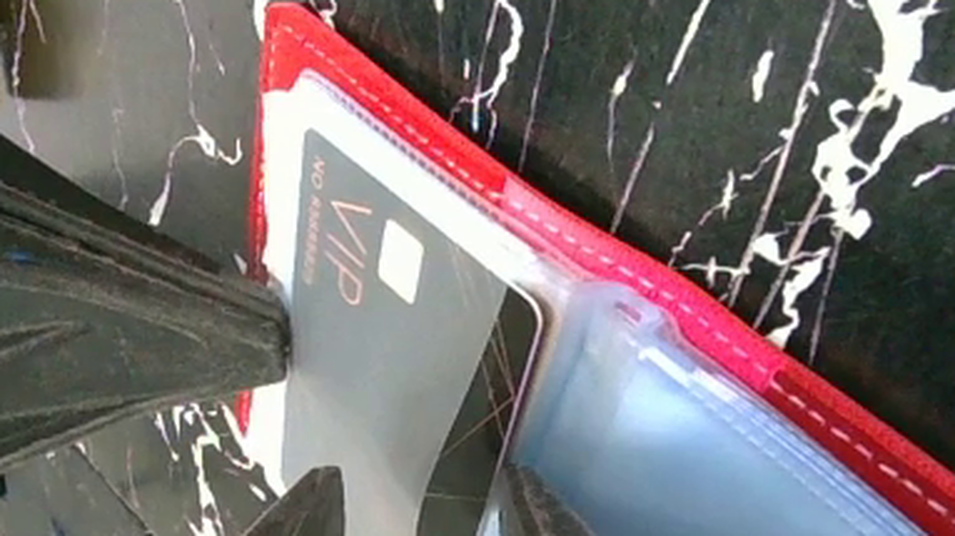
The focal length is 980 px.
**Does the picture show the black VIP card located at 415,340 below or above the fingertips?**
above

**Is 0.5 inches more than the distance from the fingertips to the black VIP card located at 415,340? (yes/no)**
no

